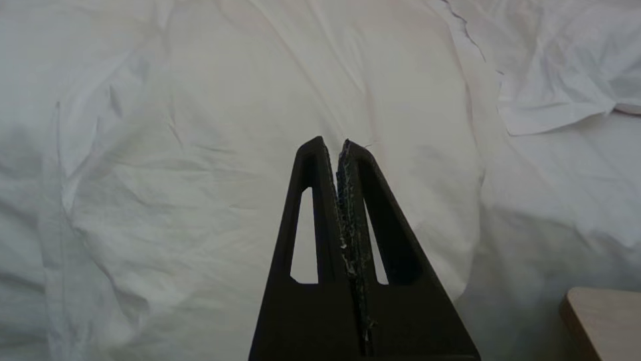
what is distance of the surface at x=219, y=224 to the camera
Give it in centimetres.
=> about 32.8 cm
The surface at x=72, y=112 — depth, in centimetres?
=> about 37.9 cm
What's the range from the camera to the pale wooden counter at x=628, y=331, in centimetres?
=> about 35.5 cm
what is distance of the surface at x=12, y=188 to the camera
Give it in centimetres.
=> about 38.5 cm
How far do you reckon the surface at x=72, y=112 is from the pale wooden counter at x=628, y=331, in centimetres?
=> about 50.8 cm
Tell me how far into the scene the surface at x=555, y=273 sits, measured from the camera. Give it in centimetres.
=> about 42.8 cm
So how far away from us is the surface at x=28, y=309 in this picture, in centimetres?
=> about 41.7 cm
